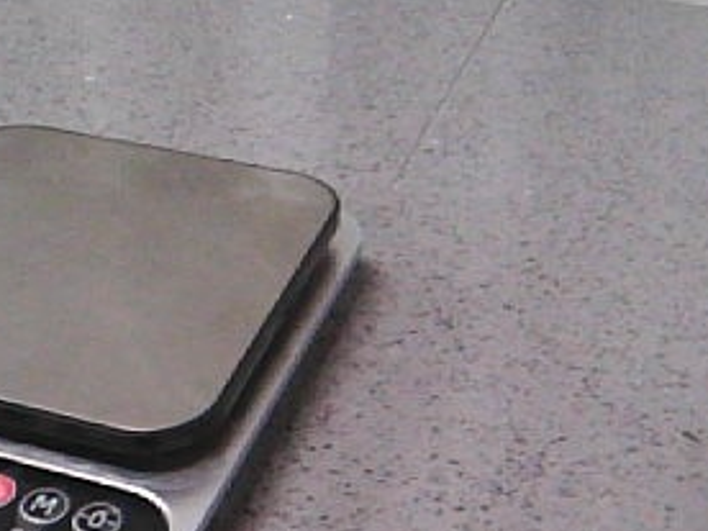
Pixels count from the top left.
- I'm trying to tell which is farther from the camera, the spot at pixel (x=119, y=278) or the spot at pixel (x=501, y=6). Answer in a sentence.
- As for the spot at pixel (x=119, y=278) and the spot at pixel (x=501, y=6), the farther away is the spot at pixel (x=501, y=6).
- What's the camera depth reading for the spot at pixel (x=24, y=224)? Answer in a sentence.
- The camera sees the spot at pixel (x=24, y=224) at a depth of 39.1 centimeters.
- Find the distance between the spot at pixel (x=78, y=103) and the camera. Answer in a sentence.
- The distance between the lens and the spot at pixel (x=78, y=103) is 54.5 centimeters.
- In this image, is the spot at pixel (x=496, y=185) over 80 centimeters away from the camera?
- Nope
- what depth is the spot at pixel (x=634, y=442) at
Answer in a sentence.
- The spot at pixel (x=634, y=442) is at a depth of 37.3 centimeters.
- How far apart, point to point, are the spot at pixel (x=501, y=6) and the spot at pixel (x=386, y=457)? Answer in a sentence.
- Going straight from the spot at pixel (x=501, y=6) to the spot at pixel (x=386, y=457) covers 36.3 centimeters.
- distance from camera to the spot at pixel (x=386, y=457)? Answer in a sentence.
- The range from the camera to the spot at pixel (x=386, y=457) is 36.0 centimeters.
- What distance is there between the spot at pixel (x=496, y=185) and the spot at pixel (x=78, y=103)? Answer in a sentence.
- distance from the spot at pixel (x=496, y=185) to the spot at pixel (x=78, y=103) is roughly 18.5 centimeters
